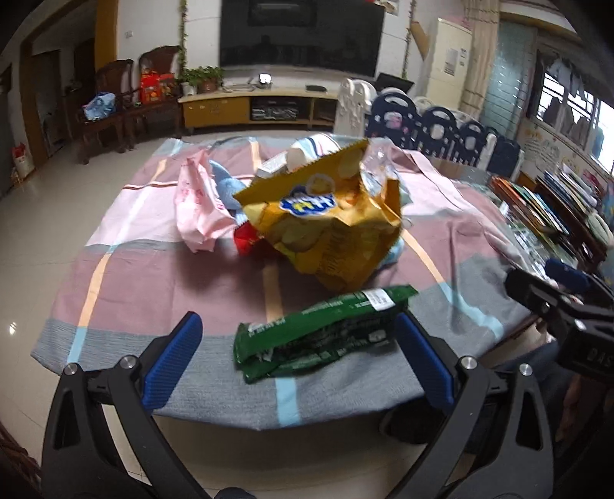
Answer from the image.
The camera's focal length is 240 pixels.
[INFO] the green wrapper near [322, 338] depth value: 16.3 centimetres.
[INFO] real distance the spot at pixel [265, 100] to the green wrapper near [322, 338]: 221.7 centimetres.
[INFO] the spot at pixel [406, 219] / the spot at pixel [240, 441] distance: 62.9 centimetres.
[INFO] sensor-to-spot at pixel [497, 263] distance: 26.5 centimetres.
